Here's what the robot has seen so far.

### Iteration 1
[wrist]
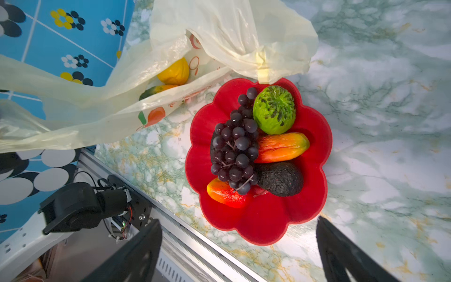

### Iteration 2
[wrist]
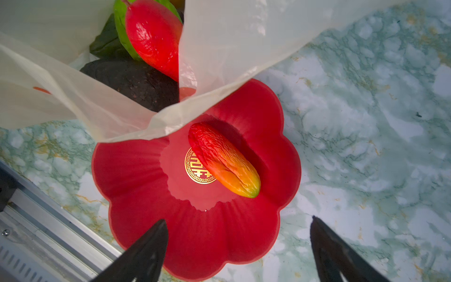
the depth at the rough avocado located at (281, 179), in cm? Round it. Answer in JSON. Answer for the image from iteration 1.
{"result_cm": 22}
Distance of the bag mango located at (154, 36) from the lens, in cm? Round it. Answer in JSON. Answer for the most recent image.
{"result_cm": 13}
